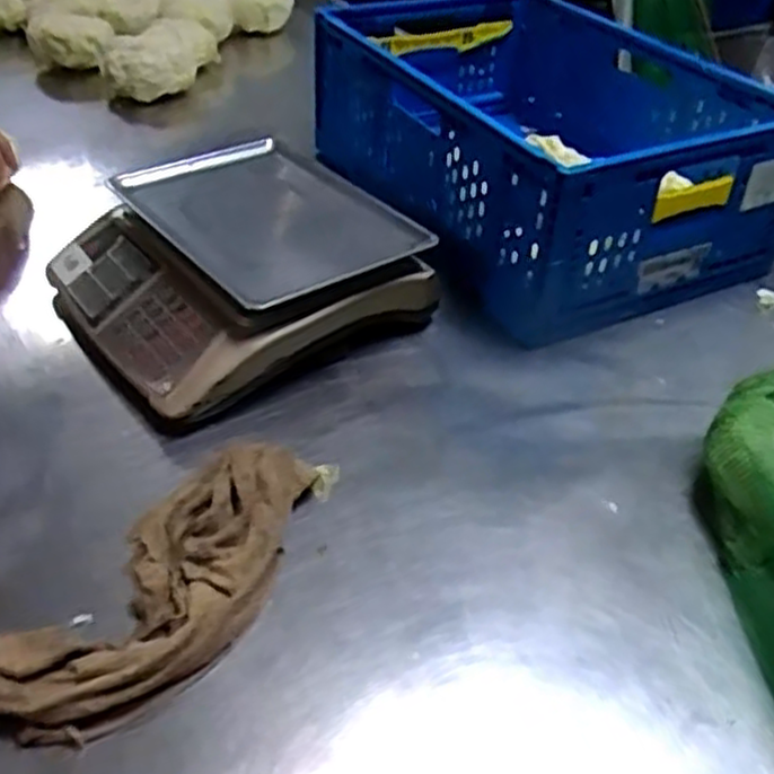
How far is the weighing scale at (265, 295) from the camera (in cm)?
96.4
